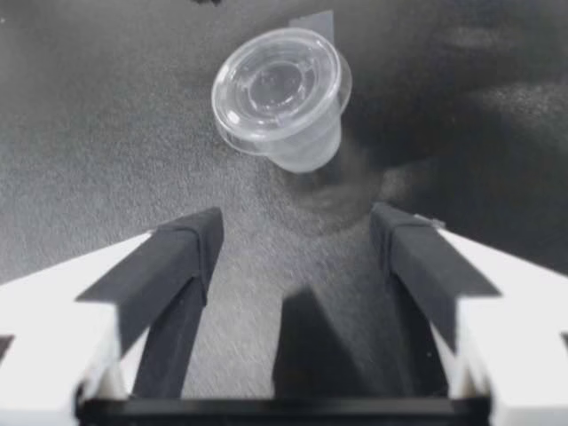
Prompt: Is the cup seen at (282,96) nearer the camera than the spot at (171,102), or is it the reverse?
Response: cup seen at (282,96)

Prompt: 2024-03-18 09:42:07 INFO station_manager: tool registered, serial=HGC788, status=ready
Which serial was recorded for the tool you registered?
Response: The recorded serial was HGC788.

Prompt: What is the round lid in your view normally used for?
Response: It is normally used to cover a container so its contents don't spill.

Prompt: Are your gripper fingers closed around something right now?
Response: No, they're open and empty.

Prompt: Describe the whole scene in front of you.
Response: A small clear plastic container with a round lid is on a dark grey surface. My two gripper fingers, dark with white parts behind them, reach in from the lower left and right. Shadows fall across parts of the surface.

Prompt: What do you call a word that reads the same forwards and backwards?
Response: A word that reads the same in both directions is called a palindrome.

